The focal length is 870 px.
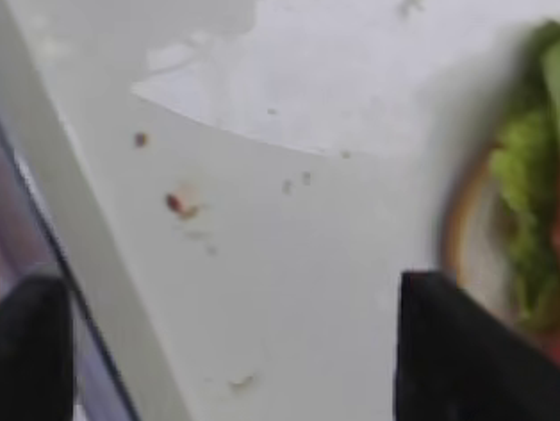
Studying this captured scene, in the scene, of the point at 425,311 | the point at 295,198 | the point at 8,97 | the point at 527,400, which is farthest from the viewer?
the point at 295,198

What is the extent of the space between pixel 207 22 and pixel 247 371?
0.347 feet

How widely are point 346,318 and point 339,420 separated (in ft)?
0.12

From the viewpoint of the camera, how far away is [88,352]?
252 millimetres

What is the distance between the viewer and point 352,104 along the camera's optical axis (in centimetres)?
23.2

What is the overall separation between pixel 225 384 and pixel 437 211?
0.08m

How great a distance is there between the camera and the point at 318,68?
22.7cm

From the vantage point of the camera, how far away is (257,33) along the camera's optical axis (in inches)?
8.67

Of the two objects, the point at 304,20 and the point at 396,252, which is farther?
the point at 396,252

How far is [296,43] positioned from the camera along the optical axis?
22.3cm

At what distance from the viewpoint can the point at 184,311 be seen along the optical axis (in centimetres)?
25.1

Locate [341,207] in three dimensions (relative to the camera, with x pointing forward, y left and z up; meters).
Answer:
(0.245, -0.017, 0.001)

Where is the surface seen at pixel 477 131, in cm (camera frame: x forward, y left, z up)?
(24.1, -5.4, 2.2)

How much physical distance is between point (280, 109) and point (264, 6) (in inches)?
1.11

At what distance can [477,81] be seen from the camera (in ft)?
0.77

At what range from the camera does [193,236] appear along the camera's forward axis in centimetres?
24.1

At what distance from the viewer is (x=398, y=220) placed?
0.25 metres

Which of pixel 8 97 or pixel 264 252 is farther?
pixel 264 252

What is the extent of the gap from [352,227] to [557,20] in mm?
78

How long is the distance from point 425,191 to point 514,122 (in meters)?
0.04

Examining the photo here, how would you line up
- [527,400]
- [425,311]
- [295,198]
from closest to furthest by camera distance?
1. [527,400]
2. [425,311]
3. [295,198]

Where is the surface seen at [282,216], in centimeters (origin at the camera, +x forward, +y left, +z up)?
(24.3, -0.1, -0.2)

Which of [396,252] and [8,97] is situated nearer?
[8,97]
